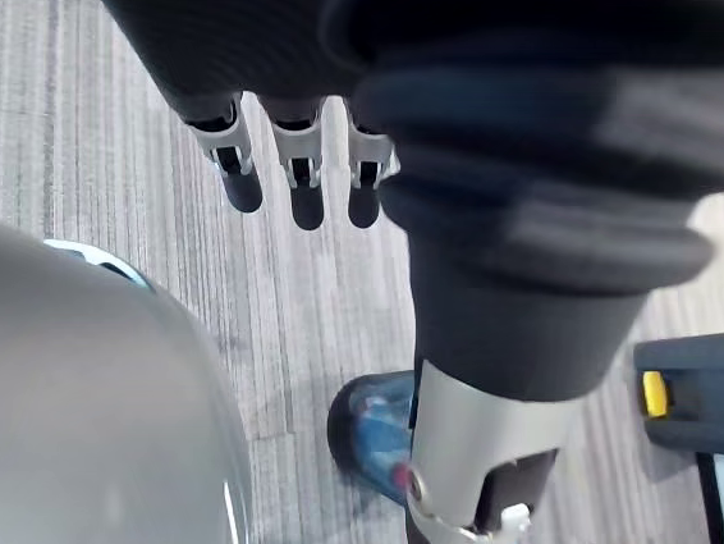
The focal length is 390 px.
Query: Distance of the spot at pixel (x=3, y=136) from the lens? I need it in mm.
Result: 475
Query: Of the two, the spot at pixel (x=466, y=440) and the spot at pixel (x=596, y=440), which one is farther back?
Result: spot at pixel (x=596, y=440)
Query: Range to the spot at pixel (x=498, y=306)? I need it in mm.
Result: 63
Query: From this vantage point, how far off is the spot at pixel (x=141, y=86)? I need it in mm.
Result: 565
